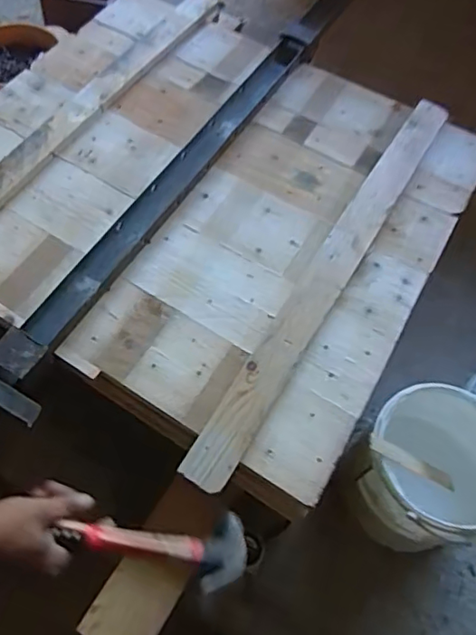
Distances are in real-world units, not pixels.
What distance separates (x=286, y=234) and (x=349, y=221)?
0.101 m

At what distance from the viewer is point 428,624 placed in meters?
0.855

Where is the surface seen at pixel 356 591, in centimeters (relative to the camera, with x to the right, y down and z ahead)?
(16.1, 38.2, 86.2)

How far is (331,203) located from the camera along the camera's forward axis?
0.961 metres

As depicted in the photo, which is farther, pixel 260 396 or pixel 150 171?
pixel 150 171

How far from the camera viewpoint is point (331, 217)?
0.943 m

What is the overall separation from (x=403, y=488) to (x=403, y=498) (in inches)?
0.70

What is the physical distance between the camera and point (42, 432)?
2.716ft

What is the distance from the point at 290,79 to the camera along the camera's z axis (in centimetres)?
107.3

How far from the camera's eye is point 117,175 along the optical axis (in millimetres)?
922

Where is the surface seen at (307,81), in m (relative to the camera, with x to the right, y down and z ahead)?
(0.130, -0.461, 1.084)

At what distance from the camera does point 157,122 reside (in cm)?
99.8

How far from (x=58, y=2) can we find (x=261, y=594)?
1.250 metres

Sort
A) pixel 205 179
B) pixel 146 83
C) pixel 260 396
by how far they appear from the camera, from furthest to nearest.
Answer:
pixel 146 83, pixel 205 179, pixel 260 396

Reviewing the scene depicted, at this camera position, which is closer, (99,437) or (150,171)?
(99,437)

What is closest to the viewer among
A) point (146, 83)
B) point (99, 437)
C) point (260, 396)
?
point (260, 396)

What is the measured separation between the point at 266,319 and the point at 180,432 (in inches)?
7.78

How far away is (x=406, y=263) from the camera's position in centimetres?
91.3

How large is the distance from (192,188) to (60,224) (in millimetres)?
222

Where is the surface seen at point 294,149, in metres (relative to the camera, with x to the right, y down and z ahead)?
(0.097, -0.303, 1.006)

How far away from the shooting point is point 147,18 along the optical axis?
113.2 centimetres

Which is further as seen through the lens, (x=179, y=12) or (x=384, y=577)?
(x=179, y=12)

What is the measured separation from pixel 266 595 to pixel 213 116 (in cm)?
77.9
